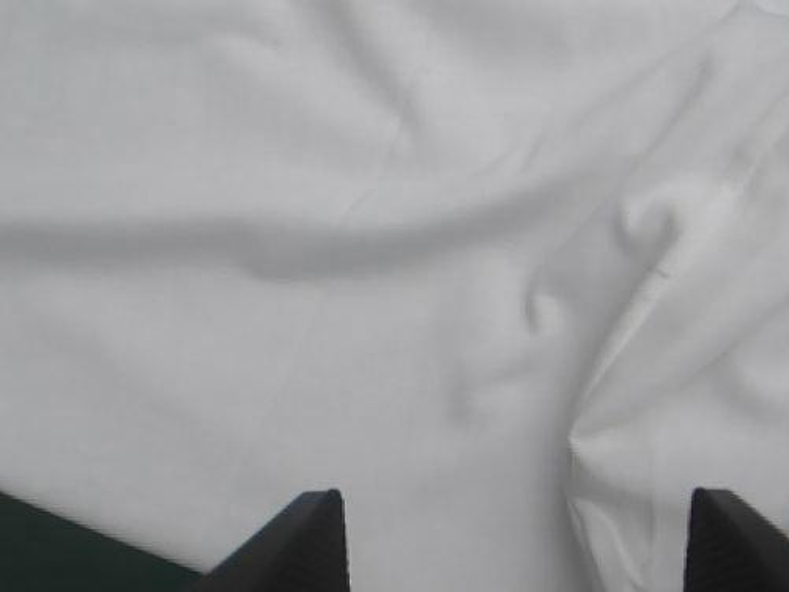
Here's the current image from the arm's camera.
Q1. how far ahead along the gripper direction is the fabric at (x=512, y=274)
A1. 5.2 inches.

